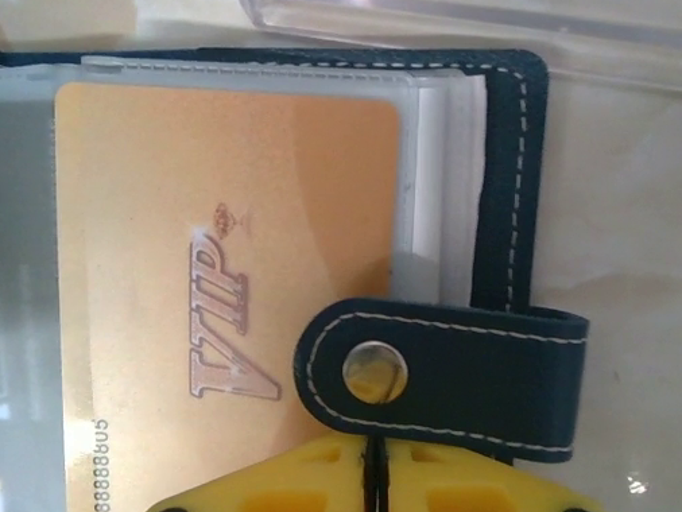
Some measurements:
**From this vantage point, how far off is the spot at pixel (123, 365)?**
about 3.7 inches

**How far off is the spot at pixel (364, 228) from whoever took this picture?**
about 3.1 inches

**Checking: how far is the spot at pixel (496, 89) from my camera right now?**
about 3.1 inches

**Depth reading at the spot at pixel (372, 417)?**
about 3.0 inches

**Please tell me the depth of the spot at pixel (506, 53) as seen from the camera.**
about 3.3 inches

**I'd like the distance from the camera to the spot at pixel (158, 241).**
about 3.5 inches

